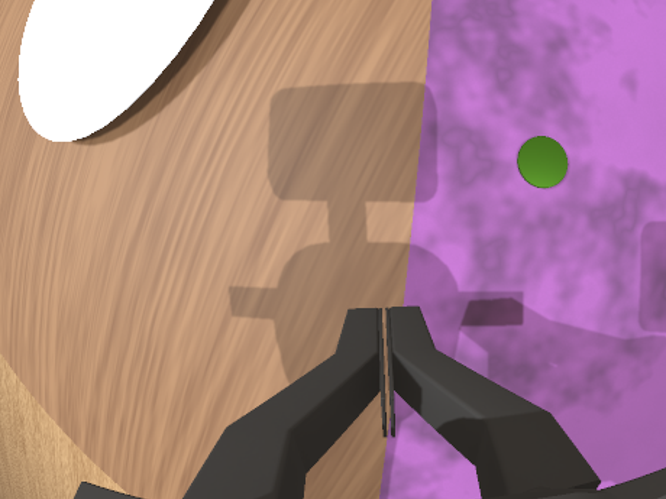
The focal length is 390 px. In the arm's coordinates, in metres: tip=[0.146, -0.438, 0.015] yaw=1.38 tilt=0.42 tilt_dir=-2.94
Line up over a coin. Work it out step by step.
Coin: pixel (542, 162)
Spot straight below the gripper: (403, 293)
Error right in the picture ≈ 0.055 m
Error up in the picture ≈ 0.048 m
Picture right, in the arm's axes = (cos(yaw), sin(yaw)) = (cos(1.38), sin(1.38)) = (0.190, 0.982)
Picture up, in the arm's axes = (-sin(yaw), cos(yaw)) = (-0.982, 0.190)
Move = error right × picture right + error up × picture up = 0.055 × (0.190, 0.982) + 0.048 × (-0.982, 0.190) = (-0.037, 0.063) m
New position = tip + move = (0.146, -0.438) + (-0.037, 0.063) = (0.109, -0.375) m
Length of the move = √((-0.037)² + 0.063²) = 0.073 m
Lined up to begin with (within 0.02 m)? 0.073 ≥ 0.02, so no
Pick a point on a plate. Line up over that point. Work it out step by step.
Plate: pixel (123, 6)
Spot straight below the gripper: (403, 293)
Error right in the picture ≈ -0.152 m
Error up in the picture ≈ 0.162 m
Picture right, in the arm's axes = (cos(yaw), sin(yaw)) = (cos(1.38), sin(1.38)) = (0.190, 0.982)
Picture up, in the arm's axes = (-sin(yaw), cos(yaw)) = (-0.982, 0.190)
Move = error right × picture right + error up × picture up = -0.152 × (0.190, 0.982) + 0.162 × (-0.982, 0.190) = (-0.188, -0.118) m
New position = tip + move = (0.146, -0.438) + (-0.188, -0.118) = (-0.042, -0.556) m
Length of the move = √((-0.188)² + (-0.118)²) = 0.222 m
Lined up to begin with (within 0.02 m)? 0.222 ≥ 0.02, so no
